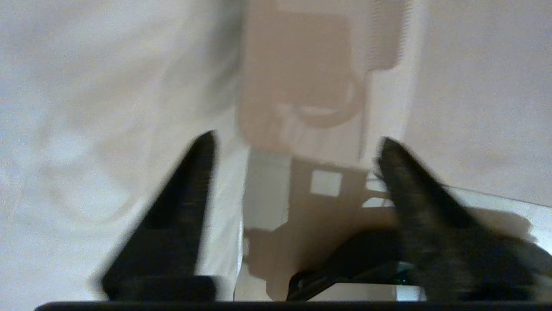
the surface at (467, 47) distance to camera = 161 mm
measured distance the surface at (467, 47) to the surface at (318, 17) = 90 mm
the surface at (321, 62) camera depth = 183 mm
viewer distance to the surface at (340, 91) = 187 mm
